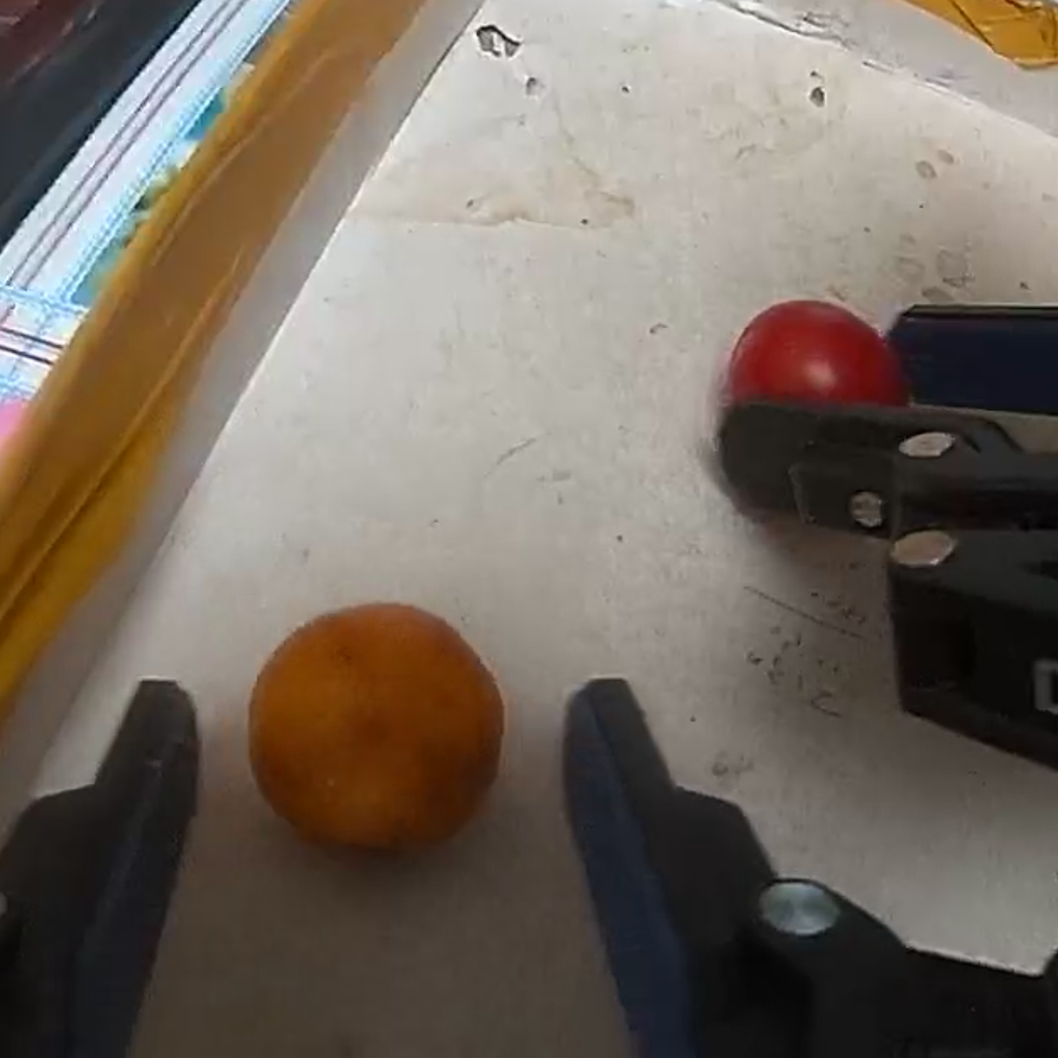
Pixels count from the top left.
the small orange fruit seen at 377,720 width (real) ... 2.9cm
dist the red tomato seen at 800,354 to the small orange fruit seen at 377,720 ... 9.3cm
